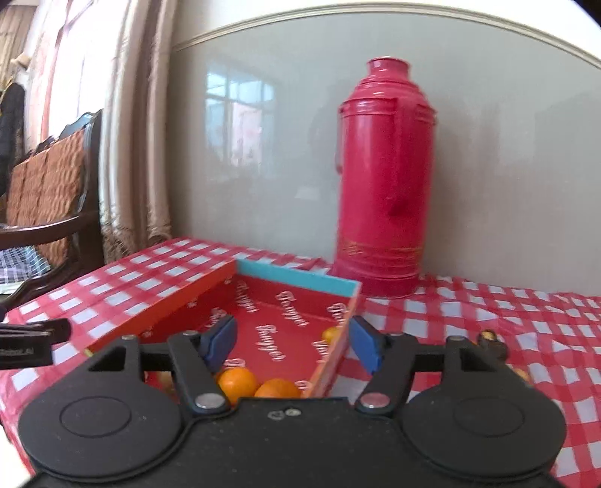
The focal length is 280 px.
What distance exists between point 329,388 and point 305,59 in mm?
566

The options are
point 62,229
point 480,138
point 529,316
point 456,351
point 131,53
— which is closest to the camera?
point 456,351

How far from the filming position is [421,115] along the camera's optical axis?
30.3cm

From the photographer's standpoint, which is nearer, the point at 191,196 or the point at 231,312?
the point at 231,312

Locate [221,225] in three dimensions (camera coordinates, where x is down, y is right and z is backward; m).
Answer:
(-0.070, -0.174, -0.650)

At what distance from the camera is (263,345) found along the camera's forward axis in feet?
0.911

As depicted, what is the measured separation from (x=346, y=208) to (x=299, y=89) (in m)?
0.289

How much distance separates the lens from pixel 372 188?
0.351m

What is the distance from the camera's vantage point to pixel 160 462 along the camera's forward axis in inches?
1.39

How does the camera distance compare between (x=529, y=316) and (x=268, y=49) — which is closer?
(x=529, y=316)

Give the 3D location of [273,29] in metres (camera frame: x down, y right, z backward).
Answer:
(-0.494, -0.046, -0.467)

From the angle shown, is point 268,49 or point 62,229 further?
point 62,229

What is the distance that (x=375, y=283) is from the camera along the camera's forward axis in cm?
38.2

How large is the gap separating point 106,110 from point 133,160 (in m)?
0.163

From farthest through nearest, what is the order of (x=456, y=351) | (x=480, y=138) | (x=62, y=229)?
(x=62, y=229) → (x=480, y=138) → (x=456, y=351)

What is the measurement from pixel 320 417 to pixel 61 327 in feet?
0.626

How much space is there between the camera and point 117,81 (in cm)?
48.1

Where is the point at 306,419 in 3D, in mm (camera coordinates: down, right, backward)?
(35, 3, -52)

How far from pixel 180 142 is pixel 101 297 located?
462 mm

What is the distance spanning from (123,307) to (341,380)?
11.45 inches

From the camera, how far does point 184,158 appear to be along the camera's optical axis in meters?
0.644

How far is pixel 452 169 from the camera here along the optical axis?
1.402ft

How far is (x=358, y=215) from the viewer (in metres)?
0.377
